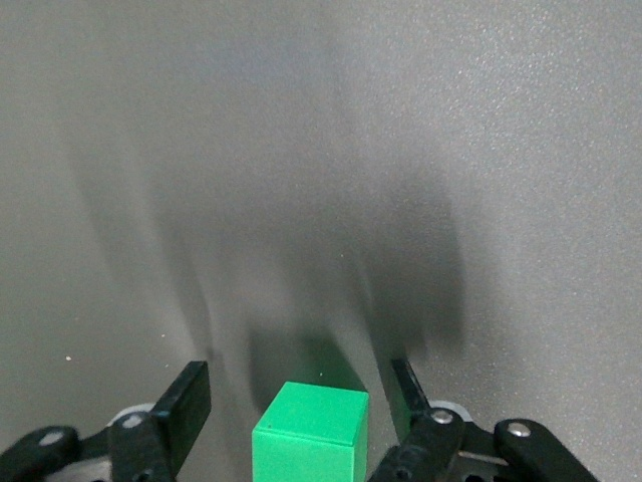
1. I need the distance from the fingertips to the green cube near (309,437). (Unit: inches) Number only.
1.7
